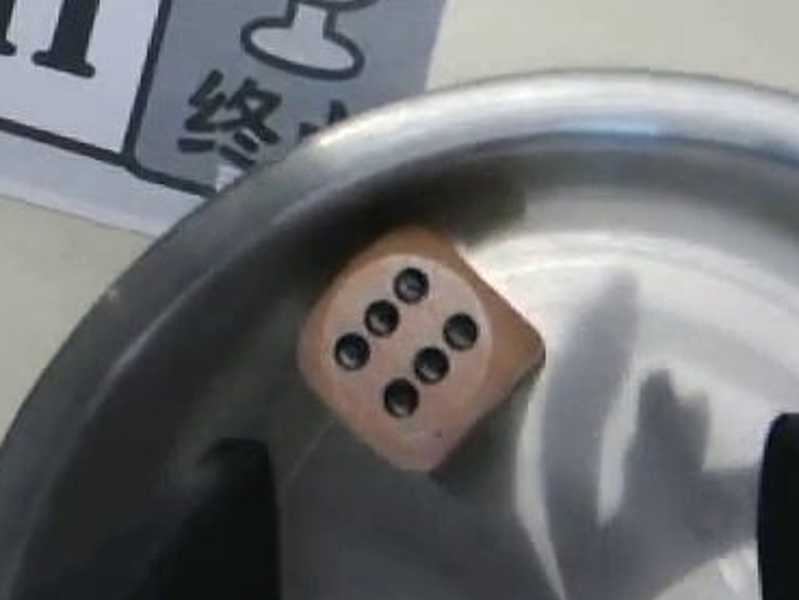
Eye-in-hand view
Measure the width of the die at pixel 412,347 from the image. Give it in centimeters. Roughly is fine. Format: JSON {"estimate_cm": 3}
